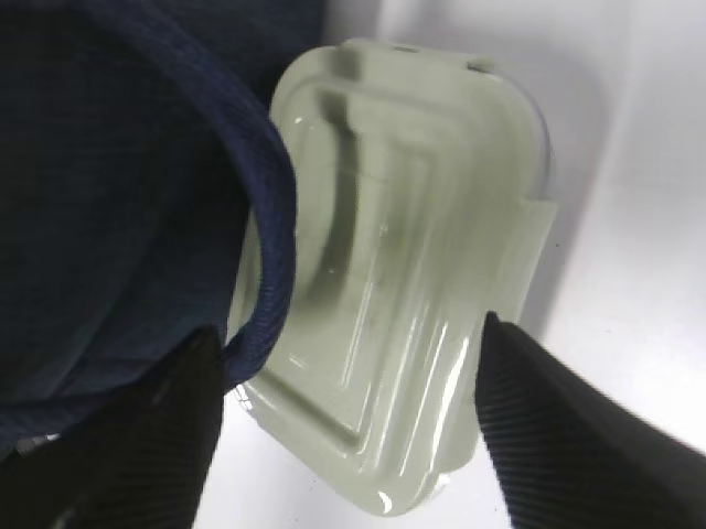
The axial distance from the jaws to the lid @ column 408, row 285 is 4.6 centimetres.
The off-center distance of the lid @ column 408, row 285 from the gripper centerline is 1.9 centimetres to the right.
